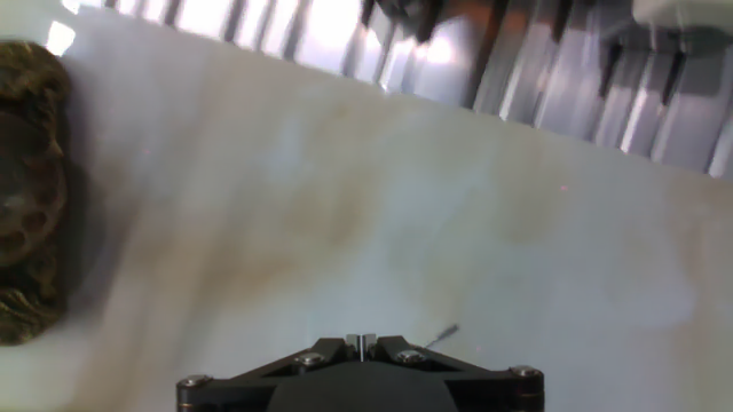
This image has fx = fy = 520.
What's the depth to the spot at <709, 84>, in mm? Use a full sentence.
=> The estimated depth of the spot at <709, 84> from the camera is 331 millimetres.
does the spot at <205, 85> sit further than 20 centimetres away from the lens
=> Yes
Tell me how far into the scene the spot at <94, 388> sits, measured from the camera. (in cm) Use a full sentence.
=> The camera is separated from the spot at <94, 388> by 33.2 centimetres.
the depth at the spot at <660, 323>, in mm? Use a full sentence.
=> From the lens, the spot at <660, 323> is about 328 millimetres away.
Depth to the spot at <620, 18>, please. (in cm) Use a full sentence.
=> Along the camera's viewing axis, the spot at <620, 18> is 30.8 centimetres out.
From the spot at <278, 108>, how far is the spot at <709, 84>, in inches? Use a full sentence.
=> Measured in 3D, the distance from the spot at <278, 108> to the spot at <709, 84> is 10.8 inches.
